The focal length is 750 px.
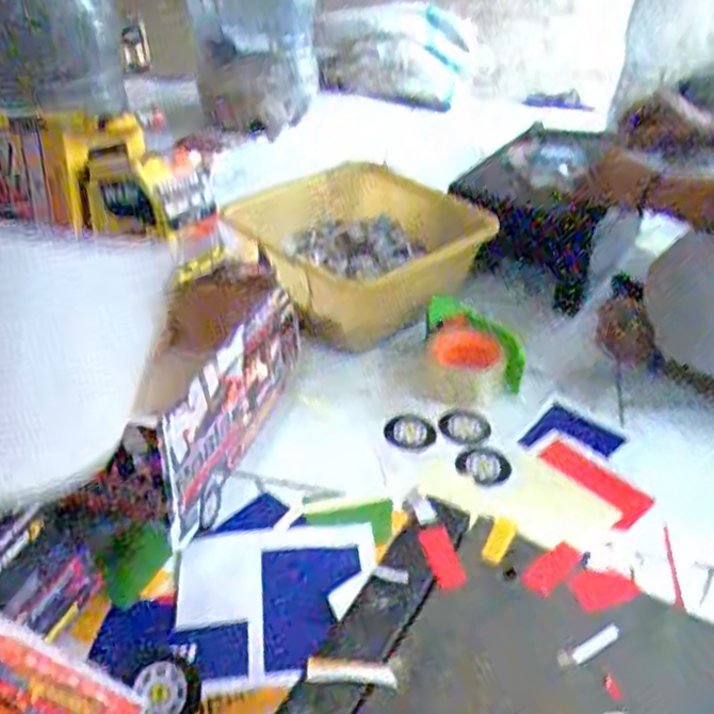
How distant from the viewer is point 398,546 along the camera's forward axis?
44.1 centimetres

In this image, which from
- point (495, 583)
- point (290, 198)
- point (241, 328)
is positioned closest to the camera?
point (495, 583)

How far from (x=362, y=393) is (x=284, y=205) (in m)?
0.34

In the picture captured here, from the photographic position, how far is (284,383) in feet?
2.65

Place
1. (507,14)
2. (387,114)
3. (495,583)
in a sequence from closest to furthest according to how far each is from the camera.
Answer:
(495,583) → (387,114) → (507,14)

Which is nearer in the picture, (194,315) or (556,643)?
(556,643)

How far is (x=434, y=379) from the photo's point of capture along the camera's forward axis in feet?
2.75

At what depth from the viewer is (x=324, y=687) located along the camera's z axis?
373 millimetres

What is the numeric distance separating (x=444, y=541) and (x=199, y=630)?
27.3 centimetres

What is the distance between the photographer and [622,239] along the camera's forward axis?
1.02m

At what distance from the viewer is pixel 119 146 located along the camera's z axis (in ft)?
2.17

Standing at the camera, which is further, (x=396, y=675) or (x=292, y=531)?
(x=292, y=531)

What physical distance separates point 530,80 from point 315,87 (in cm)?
67.3

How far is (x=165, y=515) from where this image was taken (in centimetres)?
58.7

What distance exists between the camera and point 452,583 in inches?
16.79

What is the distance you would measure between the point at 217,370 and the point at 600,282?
0.59 metres

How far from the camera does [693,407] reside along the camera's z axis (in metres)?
0.80

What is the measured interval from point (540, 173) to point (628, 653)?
75.9 cm

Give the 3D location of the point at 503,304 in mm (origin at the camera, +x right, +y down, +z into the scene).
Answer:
(199, -72, 1022)

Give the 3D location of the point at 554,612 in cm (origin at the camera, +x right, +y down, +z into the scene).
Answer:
(10.9, 14.0, 41.3)

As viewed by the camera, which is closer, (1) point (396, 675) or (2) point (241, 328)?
(1) point (396, 675)

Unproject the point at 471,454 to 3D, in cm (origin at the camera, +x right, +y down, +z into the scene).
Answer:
(11.8, 10.1, 77.5)

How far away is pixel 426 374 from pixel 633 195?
0.41 meters
